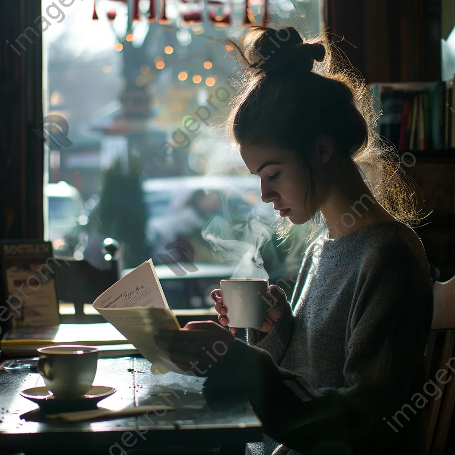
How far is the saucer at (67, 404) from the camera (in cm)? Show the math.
Edges: (20, 393), (115, 392)
Physical size ≈ 14.1 cm
Apparent size = √((115 - 20)² + (393 - 392)²) = 95 px
Focal length ≈ 560 px
Distance = focal length × physical size / apparent size = 560 × 14.1 / 95 = 83.1 cm
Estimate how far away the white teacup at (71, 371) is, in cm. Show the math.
Edges: (37, 367), (96, 367)
Physical size ≈ 9.0 cm
Apparent size = 96 - 37 = 59 px
Distance = focal length × physical size / apparent size = 560 × 9.0 / 59 = 85.4 cm
